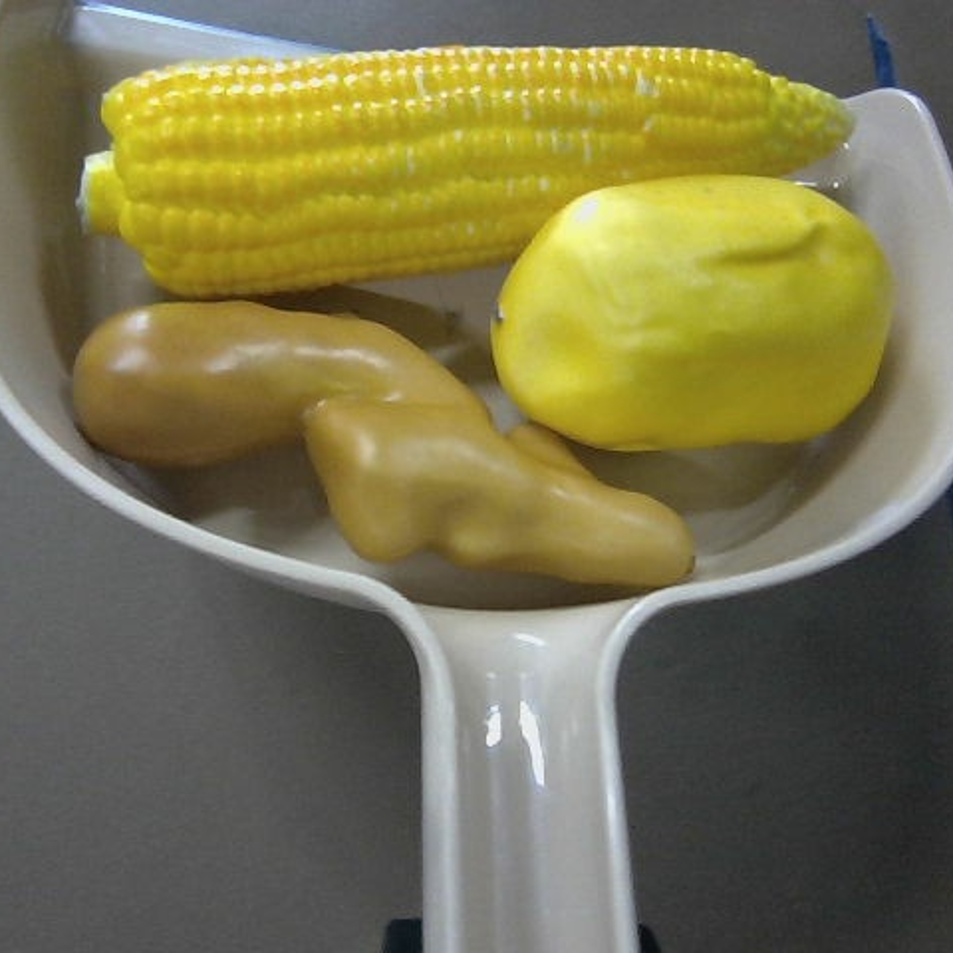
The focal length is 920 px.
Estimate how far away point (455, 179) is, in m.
0.200
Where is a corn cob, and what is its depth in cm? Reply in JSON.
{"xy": [259, 177], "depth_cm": 19.1}
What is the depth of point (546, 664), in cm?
14.1
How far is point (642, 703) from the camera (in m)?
0.272
